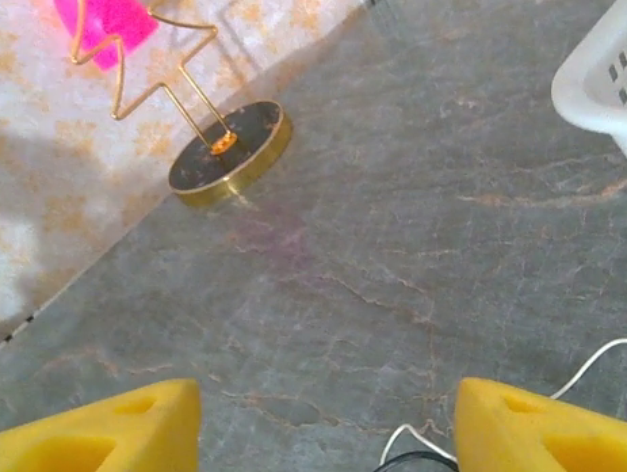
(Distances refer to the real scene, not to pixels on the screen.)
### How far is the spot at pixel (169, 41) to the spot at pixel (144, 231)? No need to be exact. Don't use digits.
twenty-five centimetres

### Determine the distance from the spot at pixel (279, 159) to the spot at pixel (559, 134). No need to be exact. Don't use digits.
twenty-eight centimetres

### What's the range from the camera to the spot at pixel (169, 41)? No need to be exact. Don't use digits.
sixty-six centimetres

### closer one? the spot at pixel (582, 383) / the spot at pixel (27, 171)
the spot at pixel (582, 383)

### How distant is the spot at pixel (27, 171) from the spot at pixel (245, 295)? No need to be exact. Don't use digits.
thirty-six centimetres

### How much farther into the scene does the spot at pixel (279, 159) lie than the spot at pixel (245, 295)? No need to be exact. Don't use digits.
twelve centimetres

